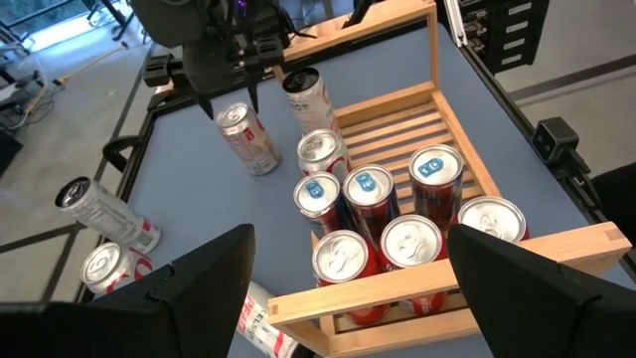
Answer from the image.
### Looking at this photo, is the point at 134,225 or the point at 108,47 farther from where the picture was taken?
The point at 108,47.

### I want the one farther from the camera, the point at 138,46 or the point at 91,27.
The point at 91,27.

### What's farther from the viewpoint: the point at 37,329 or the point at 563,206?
The point at 563,206.

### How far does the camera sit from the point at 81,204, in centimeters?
43.0cm.

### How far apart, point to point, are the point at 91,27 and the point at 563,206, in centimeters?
568.9cm.

